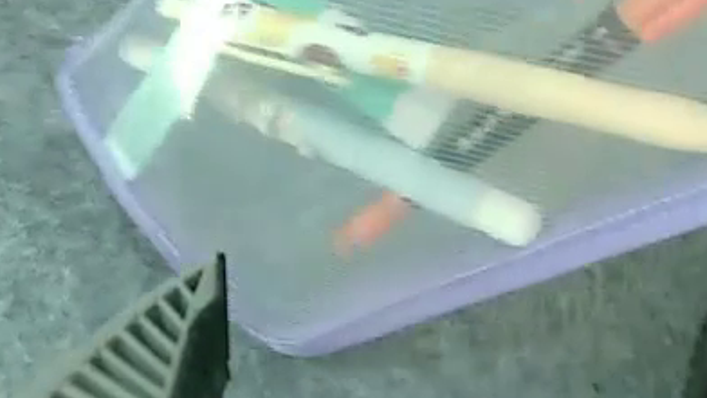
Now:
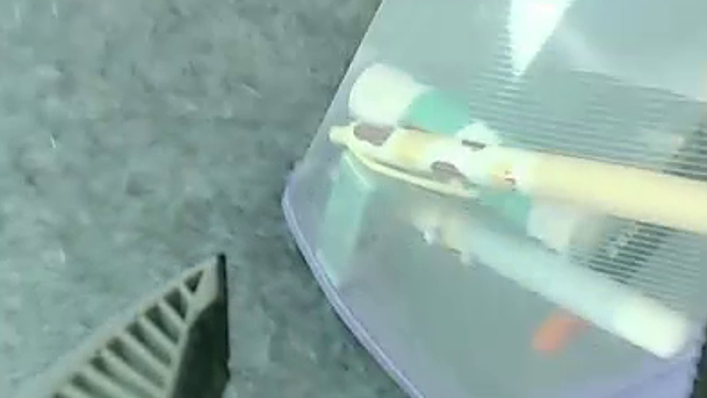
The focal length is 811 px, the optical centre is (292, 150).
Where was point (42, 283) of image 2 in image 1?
out of view
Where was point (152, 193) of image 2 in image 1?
[8, 129]
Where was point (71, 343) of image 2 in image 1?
out of view
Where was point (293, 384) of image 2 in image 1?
hidden
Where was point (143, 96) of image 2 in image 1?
out of view
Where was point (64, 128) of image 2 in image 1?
out of view
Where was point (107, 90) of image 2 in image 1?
out of view
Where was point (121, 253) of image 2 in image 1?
out of view
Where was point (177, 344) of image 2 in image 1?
on the gripper
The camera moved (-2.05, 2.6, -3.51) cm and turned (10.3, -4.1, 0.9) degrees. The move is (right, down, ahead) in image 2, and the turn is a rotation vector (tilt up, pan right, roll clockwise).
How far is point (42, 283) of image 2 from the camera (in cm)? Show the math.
In image 1: out of view, so can't triangulate
Depth by eye: about 28.6 cm
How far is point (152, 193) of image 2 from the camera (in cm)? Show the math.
In image 1: (8, 129)
Lens distortion: small
Corrected for the turn = (8, 129) rotated by (-10.3, 4.1, -0.9) degrees = (70, 279)
Disparity in y = 279 - 193 = 86 px
Pixels from centre = 279 - 150 = 129 px
Depth = (focal length * move down - pixels from centre * move ahead) / disparity = (811 * 2.6 - 129 * (-3.51)) / 86 = (2108.6 - (-452.79)) / 86 = 2561.39 / 86 = 29.8 cm
